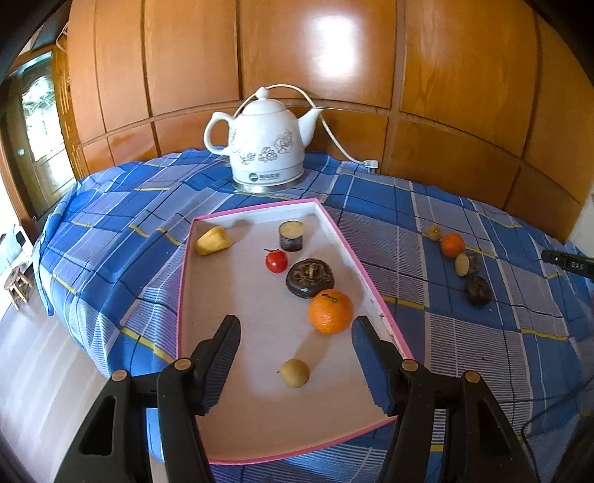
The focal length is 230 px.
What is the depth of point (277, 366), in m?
0.185
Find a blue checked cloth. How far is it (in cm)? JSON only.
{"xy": [110, 247], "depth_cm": 29.0}
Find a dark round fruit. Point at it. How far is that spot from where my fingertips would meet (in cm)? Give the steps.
Where the fingertips would meet: pixel (294, 318), depth ≈ 13.1 cm
Dark round fruit: pixel (310, 275), depth ≈ 22.8 cm
Ahead = object depth - fingertip depth = 22.8 - 13.1 = 9.7 cm
Right of the fingertips ≈ 1.5 cm
Down from the fingertips ≈ -1.8 cm
Total distance = √(ahead² + right² + down²) = √(9.7² + 1.5² + (-1.8)²) = 10.0 cm
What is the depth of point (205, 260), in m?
0.280
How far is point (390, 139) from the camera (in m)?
0.459
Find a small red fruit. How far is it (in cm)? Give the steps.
Location: (277, 260)
Edges: (276, 273), (277, 249)
Size in the image = √((277 - 276)² + (273 - 249)²) = 24 px
Actual size ≈ 2.6 cm
Depth = focal length · actual size / size in the image = 230 · 2.6 / 24 = 24.9 cm
